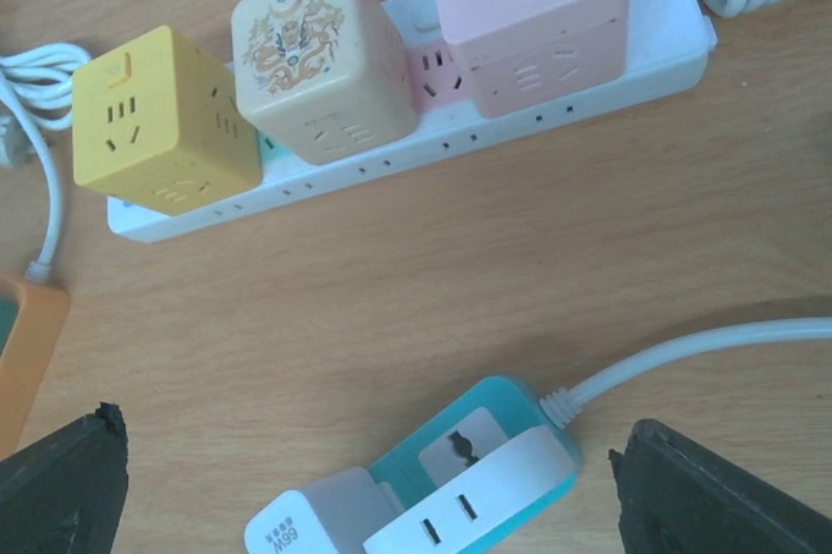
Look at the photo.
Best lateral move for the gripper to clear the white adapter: left.
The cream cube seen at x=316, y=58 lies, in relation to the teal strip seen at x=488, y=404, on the left side of it in the image.
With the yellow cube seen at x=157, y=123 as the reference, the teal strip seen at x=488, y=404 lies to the right in the picture.
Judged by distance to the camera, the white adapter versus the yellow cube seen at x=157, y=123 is closer.
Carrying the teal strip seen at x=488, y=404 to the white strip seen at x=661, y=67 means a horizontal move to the right in the frame.
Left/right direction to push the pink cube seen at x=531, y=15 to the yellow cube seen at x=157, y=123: left.
